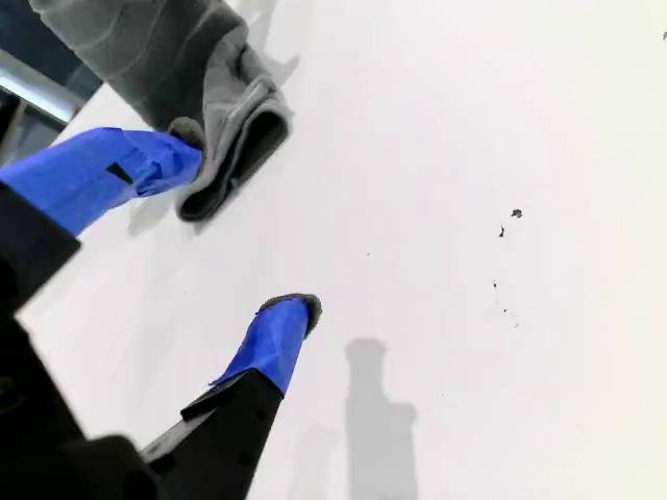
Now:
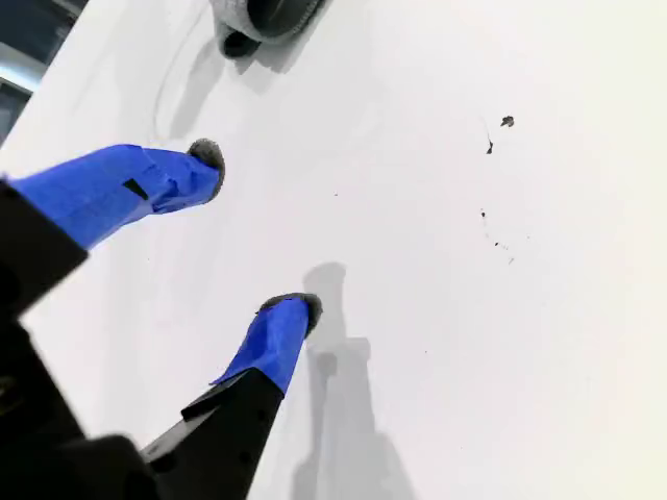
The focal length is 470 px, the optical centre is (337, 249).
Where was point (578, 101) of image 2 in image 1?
[574, 204]
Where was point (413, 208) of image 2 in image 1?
[436, 274]
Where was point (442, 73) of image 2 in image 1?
[464, 165]
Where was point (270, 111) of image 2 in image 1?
[310, 176]
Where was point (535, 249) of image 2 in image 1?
[536, 318]
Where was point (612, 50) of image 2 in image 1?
[601, 167]
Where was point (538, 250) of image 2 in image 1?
[538, 319]
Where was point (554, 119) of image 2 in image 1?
[554, 216]
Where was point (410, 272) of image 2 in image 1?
[431, 327]
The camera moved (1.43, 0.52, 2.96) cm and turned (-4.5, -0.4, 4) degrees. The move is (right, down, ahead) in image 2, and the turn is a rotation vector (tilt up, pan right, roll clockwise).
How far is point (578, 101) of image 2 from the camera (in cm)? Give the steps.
In image 1: (574, 204)
Lens distortion: small
With the camera's turn undone = (574, 204) rotated by (4.5, 0.4, -4) degrees = (576, 149)
Disparity in y = 149 − 101 = 48 px
Pixels from centre = 149 − 249 = -100 px
Depth = (focal length × move down − pixels from centre × move ahead) / disparity = (470 × 0.52 − (-100) × 2.96) / 48 = (244.4 − (-296)) / 48 = 540.4 / 48 = 11.3 cm
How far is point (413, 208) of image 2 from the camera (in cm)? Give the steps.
In image 1: (436, 274)
Lens distortion: small
With the camera's turn undone = (436, 274) rotated by (4.5, 0.4, -4) degrees = (440, 230)
Disparity in x = 440 − 413 = 27 px
Pixels from centre = 440 − 337 = 103 px
Depth = (focal length × move right − pixels from centre × move ahead) / disparity = (470 × 1.43 − 103 × 2.96) / 27 = (672.1 − 304.88) / 27 = 367.22 / 27 = 13.6 cm
